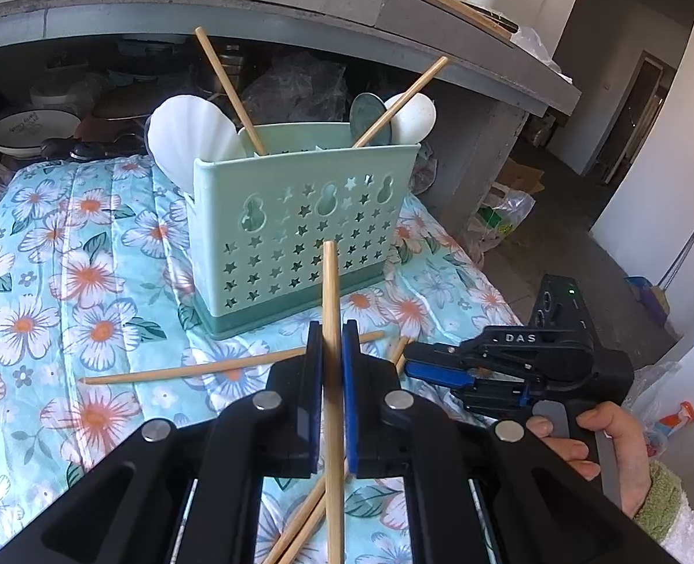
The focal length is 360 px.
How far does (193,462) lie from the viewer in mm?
70

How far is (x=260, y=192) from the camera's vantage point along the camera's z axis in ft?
0.681

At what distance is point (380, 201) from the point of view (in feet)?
0.955

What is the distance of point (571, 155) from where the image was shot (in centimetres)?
387.7

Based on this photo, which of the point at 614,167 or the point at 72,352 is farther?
the point at 614,167

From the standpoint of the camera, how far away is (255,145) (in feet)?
0.799

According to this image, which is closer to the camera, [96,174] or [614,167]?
[96,174]

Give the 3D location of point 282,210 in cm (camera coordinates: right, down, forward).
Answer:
(-4.3, -4.7, 22.9)

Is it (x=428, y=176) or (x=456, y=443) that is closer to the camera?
(x=456, y=443)

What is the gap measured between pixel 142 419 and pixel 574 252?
7.849ft

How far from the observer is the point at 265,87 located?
1.807ft

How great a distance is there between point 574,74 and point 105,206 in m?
5.123

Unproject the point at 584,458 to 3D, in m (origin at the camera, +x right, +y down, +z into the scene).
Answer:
(0.157, 0.121, 0.176)

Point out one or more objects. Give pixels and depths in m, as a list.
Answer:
- pale green caddy (300, 230): 0.254 m
- flowered cloth (42, 294): 0.212 m
- loose stick (216, 369): 0.239 m
- white spoon (413, 120): 0.271 m
- white scoop (190, 146): 0.179 m

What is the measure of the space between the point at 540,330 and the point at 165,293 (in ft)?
0.951

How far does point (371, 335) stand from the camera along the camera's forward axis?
0.981 feet

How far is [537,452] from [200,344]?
0.791 feet

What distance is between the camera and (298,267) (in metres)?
0.276
